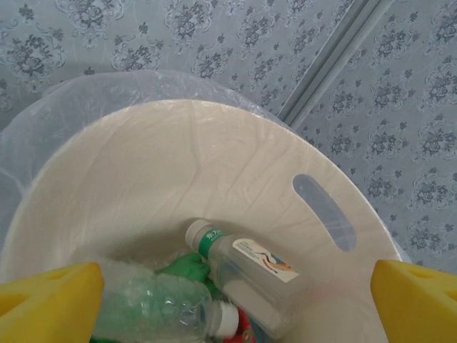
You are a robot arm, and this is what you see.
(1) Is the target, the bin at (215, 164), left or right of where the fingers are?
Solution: left
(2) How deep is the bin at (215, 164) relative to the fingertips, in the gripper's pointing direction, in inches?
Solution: approx. 8.2 inches
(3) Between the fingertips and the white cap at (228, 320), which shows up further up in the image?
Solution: the fingertips
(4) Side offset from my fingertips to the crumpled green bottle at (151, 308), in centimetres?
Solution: 7.4 centimetres to the left
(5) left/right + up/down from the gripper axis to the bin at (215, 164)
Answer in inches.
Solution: 0.9 inches to the left, 2.0 inches down
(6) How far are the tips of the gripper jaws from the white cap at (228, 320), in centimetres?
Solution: approx. 21.3 centimetres
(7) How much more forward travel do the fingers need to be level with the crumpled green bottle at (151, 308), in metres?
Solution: approx. 0.101 metres
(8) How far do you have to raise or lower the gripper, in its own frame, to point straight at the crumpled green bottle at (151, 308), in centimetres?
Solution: 14.4 centimetres down
